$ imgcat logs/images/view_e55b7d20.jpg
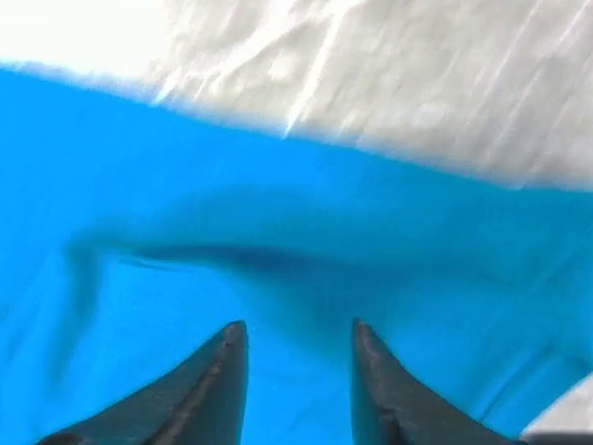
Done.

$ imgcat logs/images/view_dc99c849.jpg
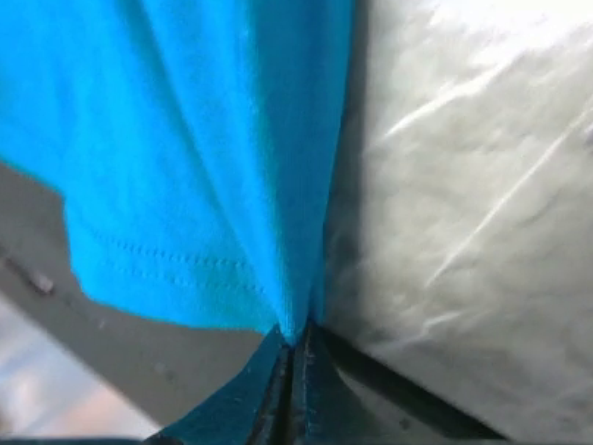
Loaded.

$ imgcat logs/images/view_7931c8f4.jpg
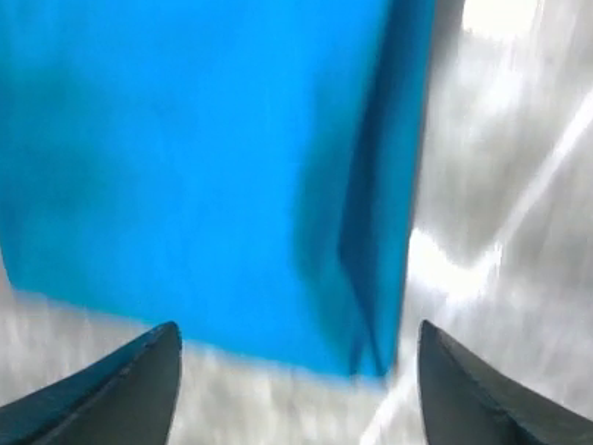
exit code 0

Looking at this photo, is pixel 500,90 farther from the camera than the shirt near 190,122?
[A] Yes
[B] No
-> B
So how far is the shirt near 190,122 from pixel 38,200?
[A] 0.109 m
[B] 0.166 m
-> A
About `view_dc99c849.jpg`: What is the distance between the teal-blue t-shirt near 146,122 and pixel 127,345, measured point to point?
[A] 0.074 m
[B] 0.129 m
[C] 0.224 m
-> B
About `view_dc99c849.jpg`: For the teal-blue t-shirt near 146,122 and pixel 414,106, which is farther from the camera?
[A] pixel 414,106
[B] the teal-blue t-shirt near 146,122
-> B
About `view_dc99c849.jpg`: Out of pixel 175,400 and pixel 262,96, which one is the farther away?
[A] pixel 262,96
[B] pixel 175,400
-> B
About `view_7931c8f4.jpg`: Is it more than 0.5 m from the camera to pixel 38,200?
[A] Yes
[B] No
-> B
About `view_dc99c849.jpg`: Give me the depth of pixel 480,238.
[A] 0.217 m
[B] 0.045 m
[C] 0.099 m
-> C
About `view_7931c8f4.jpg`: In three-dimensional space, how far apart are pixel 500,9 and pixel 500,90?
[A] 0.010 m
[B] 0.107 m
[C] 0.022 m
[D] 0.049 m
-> C
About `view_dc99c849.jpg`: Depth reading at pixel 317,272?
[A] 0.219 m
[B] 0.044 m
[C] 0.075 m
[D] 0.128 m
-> D
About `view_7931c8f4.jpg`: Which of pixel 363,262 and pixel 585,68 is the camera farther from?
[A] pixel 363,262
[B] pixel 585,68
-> A
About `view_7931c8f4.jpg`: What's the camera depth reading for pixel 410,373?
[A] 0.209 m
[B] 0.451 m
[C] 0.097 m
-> A
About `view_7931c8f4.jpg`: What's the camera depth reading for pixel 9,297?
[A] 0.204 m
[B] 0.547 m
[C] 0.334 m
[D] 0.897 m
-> C
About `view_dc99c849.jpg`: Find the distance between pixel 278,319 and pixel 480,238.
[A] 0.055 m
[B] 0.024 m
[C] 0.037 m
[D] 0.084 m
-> A
